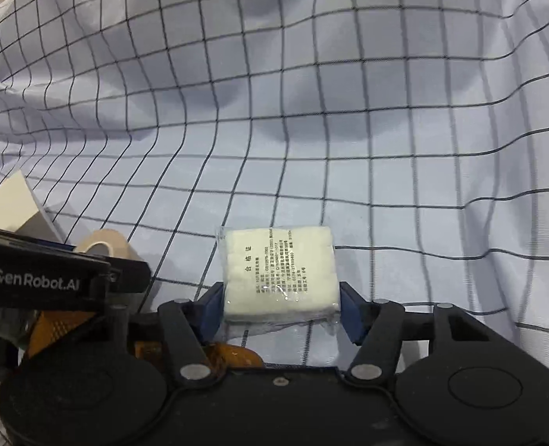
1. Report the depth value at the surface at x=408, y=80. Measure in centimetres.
18.5 centimetres
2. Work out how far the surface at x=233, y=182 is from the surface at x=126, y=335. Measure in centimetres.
17.3 centimetres
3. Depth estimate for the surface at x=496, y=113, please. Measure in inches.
6.3 inches
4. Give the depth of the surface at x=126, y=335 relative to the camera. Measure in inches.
2.8 inches
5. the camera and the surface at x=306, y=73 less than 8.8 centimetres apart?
No
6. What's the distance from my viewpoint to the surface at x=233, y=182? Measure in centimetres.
23.1 centimetres
